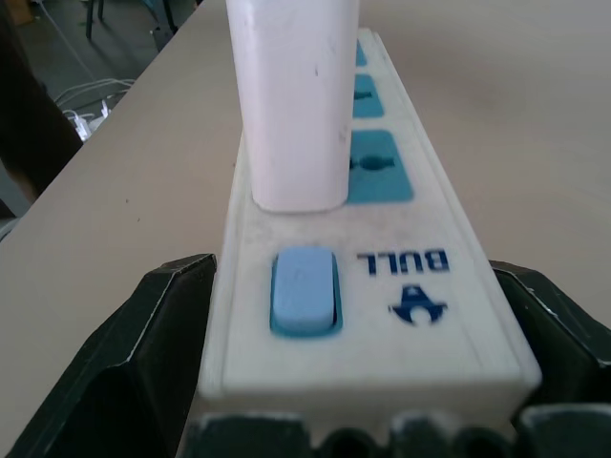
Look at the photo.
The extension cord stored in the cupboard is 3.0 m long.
Who is nearer to the camera, point (413,114) or point (256,260)?

point (256,260)

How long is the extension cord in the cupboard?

The extension cord in the cupboard is 3.0 m long.

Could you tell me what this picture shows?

A white power strip with blue-green sockets and a white plug-in block lies on a pale tabletop, with dark gripper jaws on either side of its near end.

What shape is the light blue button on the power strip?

It is a rectangle with rounded corners.

How far away does the blue switch at pixel (304,289) sit from the point where this was shot?

~0.07 m

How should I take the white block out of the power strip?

Hold the strip steady and pull the block straight out.

